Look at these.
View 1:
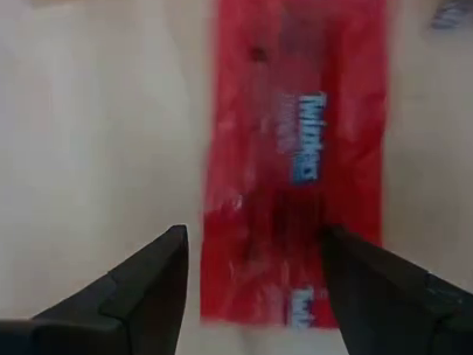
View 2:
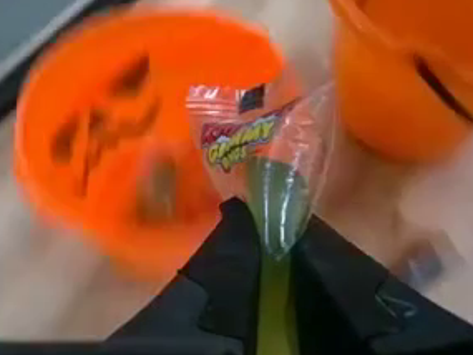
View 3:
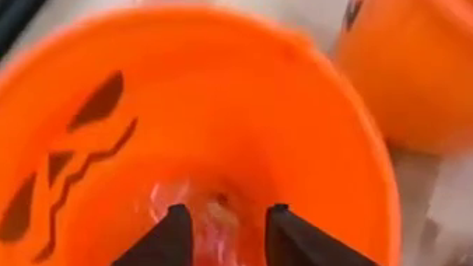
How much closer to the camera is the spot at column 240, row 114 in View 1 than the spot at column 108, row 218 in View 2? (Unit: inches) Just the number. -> 9.7
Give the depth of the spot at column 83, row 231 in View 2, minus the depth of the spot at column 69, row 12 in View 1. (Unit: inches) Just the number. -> 4.6
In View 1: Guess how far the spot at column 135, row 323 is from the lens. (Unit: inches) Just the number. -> 2.4
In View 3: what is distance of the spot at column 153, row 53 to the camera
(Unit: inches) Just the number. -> 7.3
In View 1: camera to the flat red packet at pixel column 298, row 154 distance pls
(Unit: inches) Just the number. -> 4.3
